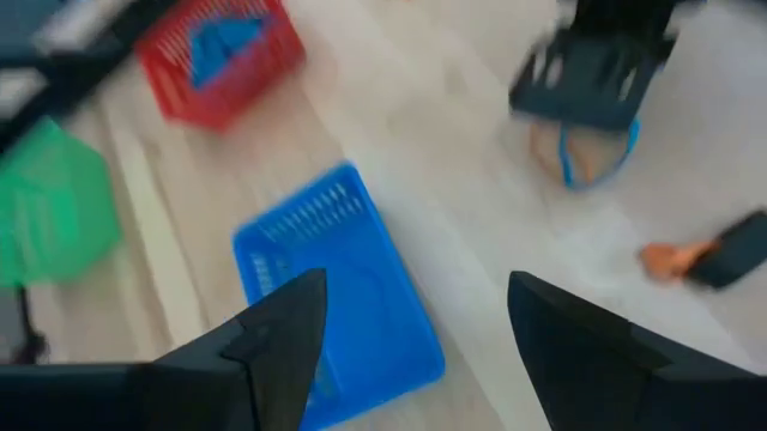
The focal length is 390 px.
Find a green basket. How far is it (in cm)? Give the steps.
Position in the image: (60, 225)
Opposite edges: (60, 129), (60, 280)
Size in the image = 280 - 129 = 151 px
Actual size: about 16.5 cm
Distance from the camera = focal length * actual size / size in the image = 390 * 16.5 / 151 = 42.6 cm
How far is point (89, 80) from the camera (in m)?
0.493
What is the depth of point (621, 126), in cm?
17.2
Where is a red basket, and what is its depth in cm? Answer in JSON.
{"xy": [209, 105], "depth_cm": 36.2}
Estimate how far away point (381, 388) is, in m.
0.254
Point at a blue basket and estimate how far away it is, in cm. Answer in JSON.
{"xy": [324, 231], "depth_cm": 32.8}
